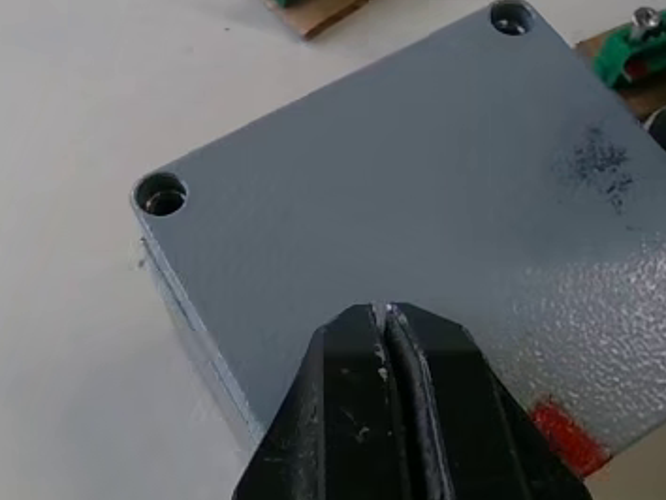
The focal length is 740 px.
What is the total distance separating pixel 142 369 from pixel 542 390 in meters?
0.09

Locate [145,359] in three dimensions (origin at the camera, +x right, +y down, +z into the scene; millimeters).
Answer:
(-41, 24, 160)

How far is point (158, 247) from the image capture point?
11.2 cm

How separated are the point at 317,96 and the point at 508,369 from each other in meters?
0.06

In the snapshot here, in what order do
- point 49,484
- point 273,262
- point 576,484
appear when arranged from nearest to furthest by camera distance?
point 576,484 → point 273,262 → point 49,484

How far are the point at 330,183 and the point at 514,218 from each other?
1.16 inches

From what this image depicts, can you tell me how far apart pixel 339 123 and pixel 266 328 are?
0.124 ft

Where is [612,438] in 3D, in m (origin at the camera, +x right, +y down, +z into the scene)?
(0.038, 0.025, 0.100)

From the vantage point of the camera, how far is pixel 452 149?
0.12 metres

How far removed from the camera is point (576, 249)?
0.376ft

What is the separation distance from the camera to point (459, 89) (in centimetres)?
12.7

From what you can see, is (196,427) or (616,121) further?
(196,427)

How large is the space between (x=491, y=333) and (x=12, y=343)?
0.353 feet

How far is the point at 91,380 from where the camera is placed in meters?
0.16

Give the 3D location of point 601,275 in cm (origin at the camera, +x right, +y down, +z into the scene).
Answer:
(4.0, 0.4, 11.2)

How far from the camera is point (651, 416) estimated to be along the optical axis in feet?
0.34

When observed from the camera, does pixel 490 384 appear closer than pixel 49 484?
Yes

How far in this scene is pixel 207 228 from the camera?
0.11 metres

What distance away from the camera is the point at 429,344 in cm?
8.6

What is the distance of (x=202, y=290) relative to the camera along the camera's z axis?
0.11m

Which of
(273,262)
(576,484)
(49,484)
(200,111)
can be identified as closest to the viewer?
(576,484)
